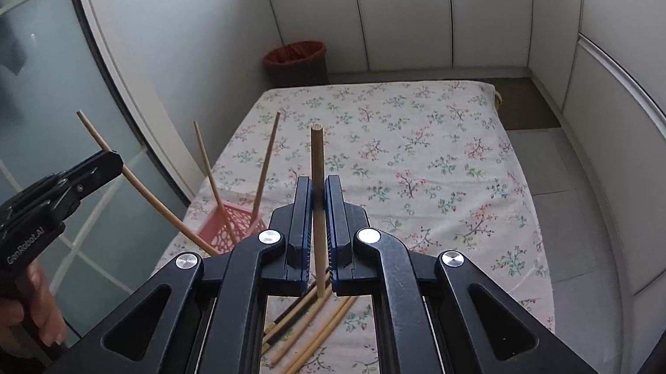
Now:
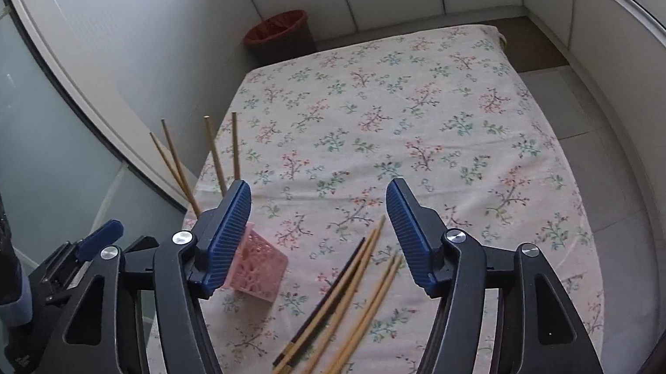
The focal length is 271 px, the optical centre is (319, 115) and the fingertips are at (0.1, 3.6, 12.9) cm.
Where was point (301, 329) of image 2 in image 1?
[284, 313]
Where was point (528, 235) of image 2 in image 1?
[489, 260]
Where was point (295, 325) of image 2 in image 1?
[280, 308]
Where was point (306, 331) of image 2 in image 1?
[288, 315]
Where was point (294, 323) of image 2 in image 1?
[278, 307]
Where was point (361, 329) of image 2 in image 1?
[336, 318]
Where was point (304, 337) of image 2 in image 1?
[286, 320]
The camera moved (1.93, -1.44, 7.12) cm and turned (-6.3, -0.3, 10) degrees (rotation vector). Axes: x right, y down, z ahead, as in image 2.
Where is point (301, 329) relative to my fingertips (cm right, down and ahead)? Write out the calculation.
Match in image 1: (284, 313)
Lens distortion: too large to triangulate
Estimated depth: about 23.5 cm
Right of the camera: about -2.0 cm
Down from the camera: about 24.3 cm
Offset = (right, down, depth) - fingertips = (-2.0, 24.3, 23.5) - (0.1, 3.6, 12.9) = (-2.1, 20.7, 10.6) cm
Between the fingers? no
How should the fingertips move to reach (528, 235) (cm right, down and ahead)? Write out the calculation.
Match in image 1: (489, 260)
Lens distortion: too large to triangulate
Estimated depth: about 21.3 cm
Right of the camera: about 23.4 cm
Down from the camera: about 13.4 cm
Offset = (right, down, depth) - fingertips = (23.4, 13.4, 21.3) - (0.1, 3.6, 12.9) = (23.3, 9.8, 8.4) cm
Between the fingers? no
